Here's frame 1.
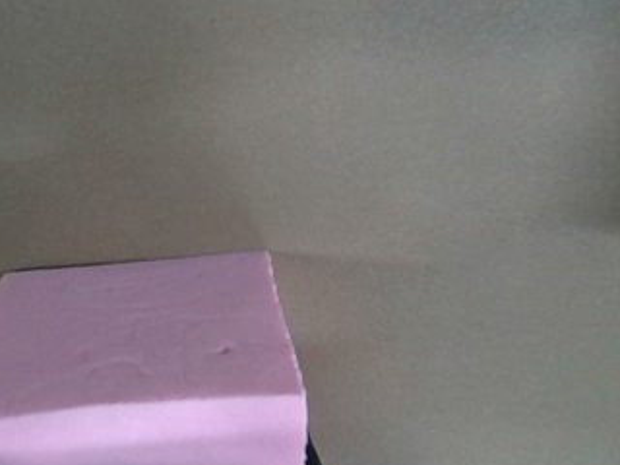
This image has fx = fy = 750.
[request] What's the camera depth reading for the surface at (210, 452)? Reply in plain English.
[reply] Its depth is about 11.9 cm.
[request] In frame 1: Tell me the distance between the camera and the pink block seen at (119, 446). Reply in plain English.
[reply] 11.6 cm.
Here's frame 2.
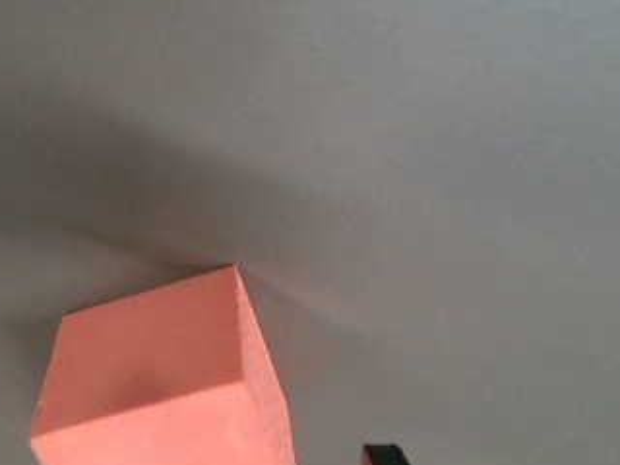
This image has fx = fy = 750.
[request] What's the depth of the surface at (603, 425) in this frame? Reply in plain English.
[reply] Its depth is about 28.6 cm.
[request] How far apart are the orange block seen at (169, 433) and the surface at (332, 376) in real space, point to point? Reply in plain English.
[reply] Around 8.2 cm, point to point.
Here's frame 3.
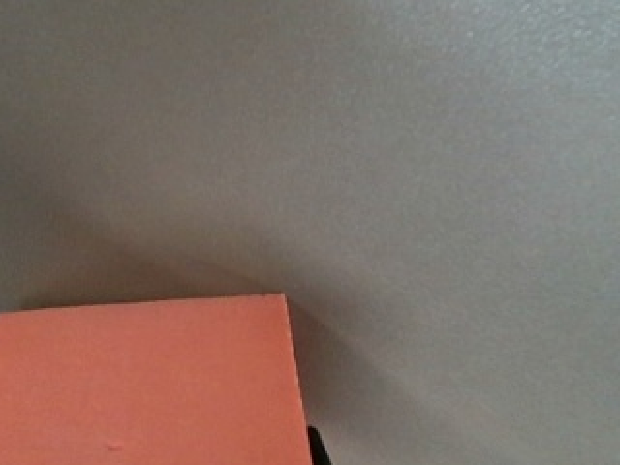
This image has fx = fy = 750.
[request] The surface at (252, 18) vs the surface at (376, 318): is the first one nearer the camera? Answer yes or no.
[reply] yes
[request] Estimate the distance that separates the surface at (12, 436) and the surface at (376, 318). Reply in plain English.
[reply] Straight line: 7.8 cm.
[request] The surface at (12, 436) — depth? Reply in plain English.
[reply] About 12.0 cm.
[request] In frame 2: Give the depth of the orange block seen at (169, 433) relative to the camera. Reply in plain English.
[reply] It's 19.7 cm away.
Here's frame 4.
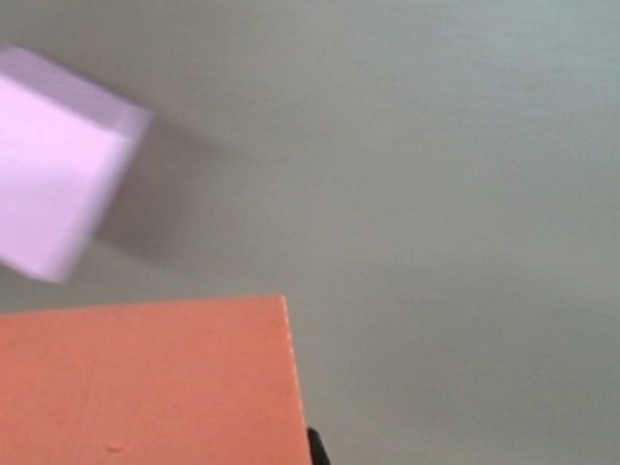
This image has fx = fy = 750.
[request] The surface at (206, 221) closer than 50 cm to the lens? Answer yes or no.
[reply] yes
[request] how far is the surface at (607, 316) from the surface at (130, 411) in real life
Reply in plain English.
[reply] I get 27.8 cm.
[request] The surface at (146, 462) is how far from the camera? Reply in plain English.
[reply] I'd say 11.3 cm.
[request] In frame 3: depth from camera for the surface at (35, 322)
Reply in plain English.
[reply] It's about 15.3 cm away.
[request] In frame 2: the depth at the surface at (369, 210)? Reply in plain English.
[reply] 23.9 cm, roughly.
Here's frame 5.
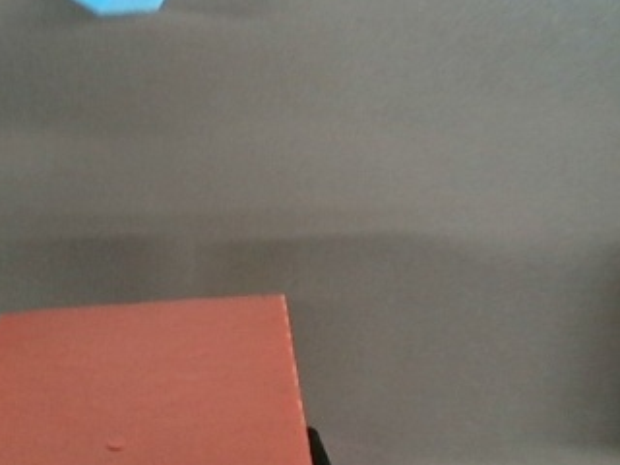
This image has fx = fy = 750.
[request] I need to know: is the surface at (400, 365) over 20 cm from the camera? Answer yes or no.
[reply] yes
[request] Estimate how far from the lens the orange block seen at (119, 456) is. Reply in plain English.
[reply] About 11.4 cm from the camera.
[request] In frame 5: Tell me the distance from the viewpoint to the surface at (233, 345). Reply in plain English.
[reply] It's roughly 14.0 cm from the lens.
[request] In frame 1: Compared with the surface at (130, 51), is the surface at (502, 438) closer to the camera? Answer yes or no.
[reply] no
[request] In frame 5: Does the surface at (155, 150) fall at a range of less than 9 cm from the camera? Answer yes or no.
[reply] no
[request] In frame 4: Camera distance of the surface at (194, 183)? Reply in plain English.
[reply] Depth: 32.1 cm.
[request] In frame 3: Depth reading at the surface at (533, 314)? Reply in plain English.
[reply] The camera is 16.4 cm from the surface at (533, 314).
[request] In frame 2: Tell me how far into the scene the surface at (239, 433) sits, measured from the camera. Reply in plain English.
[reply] Somewhere near 20.0 cm.
